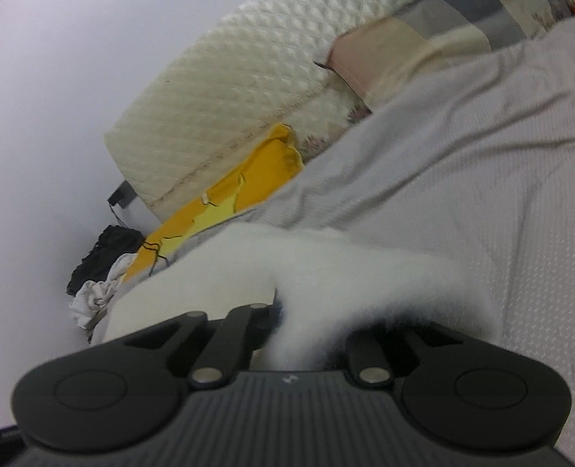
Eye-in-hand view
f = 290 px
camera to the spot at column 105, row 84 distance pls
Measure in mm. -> 876
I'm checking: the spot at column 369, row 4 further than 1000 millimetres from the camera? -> No.
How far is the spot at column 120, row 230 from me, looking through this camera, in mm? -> 1159
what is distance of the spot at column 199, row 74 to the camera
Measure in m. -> 0.800
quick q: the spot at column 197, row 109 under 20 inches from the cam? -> No.
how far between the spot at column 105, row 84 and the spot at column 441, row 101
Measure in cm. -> 119.5
